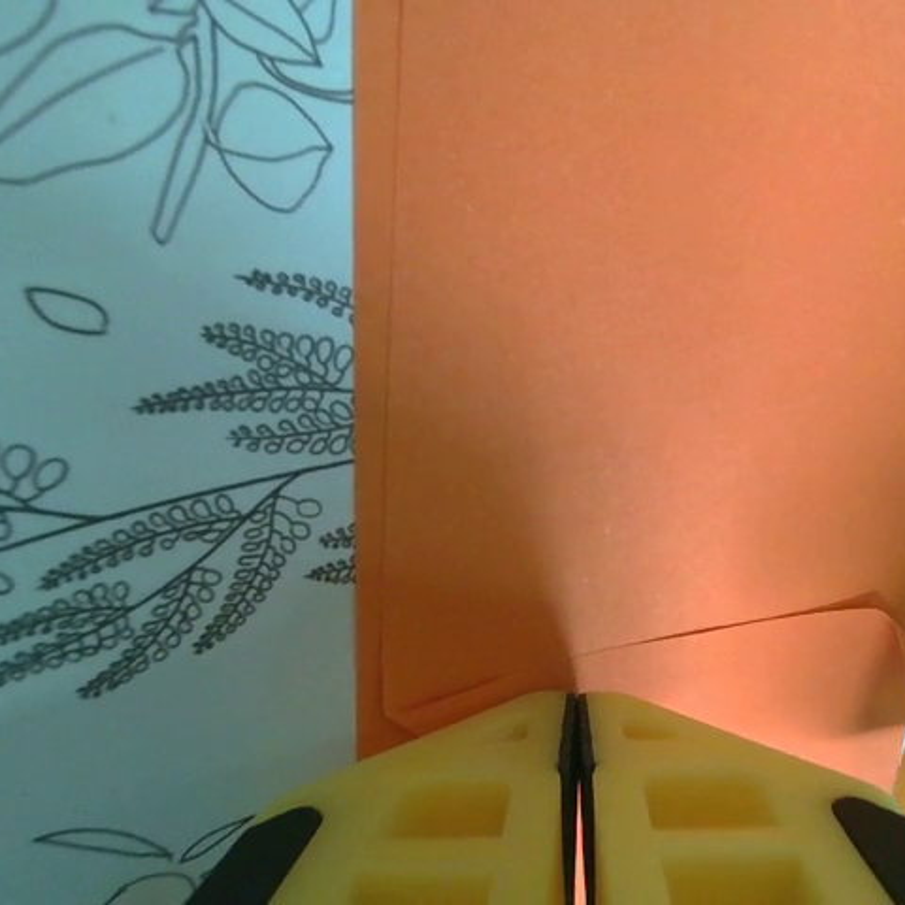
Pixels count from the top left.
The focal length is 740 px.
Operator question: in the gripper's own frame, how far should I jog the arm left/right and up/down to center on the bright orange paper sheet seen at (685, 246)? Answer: right 12 millimeters, up 56 millimeters
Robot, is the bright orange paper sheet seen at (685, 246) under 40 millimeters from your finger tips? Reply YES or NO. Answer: NO
